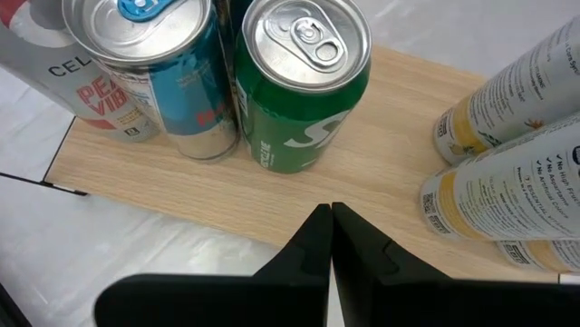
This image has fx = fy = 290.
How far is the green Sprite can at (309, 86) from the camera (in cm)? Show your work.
Physical span ≈ 5.7 cm
Edge pixels: (237, 86), (365, 86)
Span in pixels = 365 - 237 = 128 px
Distance from the camera = focal length · physical span / span in pixels = 290 · 5.7 / 128 = 12.9 cm
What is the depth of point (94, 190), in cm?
21.3
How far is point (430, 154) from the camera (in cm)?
24.8
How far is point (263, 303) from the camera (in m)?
0.035
